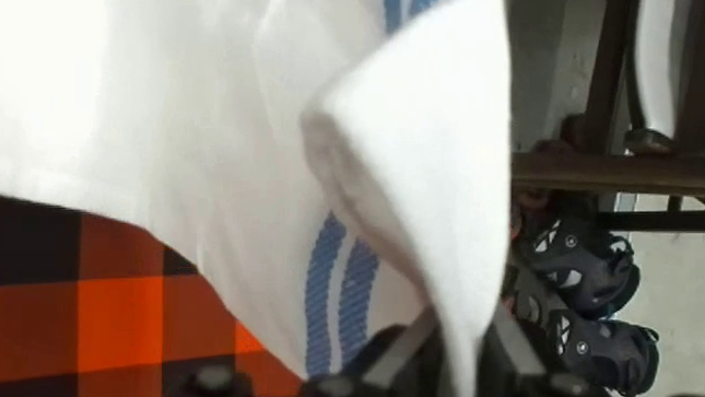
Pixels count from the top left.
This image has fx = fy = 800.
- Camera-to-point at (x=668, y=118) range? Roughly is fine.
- approximately 1.2 m
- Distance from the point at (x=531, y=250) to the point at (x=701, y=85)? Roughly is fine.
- approximately 0.5 m
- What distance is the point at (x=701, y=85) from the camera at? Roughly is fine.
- approximately 1.1 m
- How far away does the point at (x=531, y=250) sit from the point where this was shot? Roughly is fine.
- approximately 1.6 m
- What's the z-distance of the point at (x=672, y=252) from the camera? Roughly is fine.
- approximately 2.0 m
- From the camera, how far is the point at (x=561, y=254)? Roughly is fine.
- approximately 1.6 m
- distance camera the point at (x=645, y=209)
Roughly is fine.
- approximately 1.7 m
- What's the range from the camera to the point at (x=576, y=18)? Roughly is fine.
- approximately 1.7 m
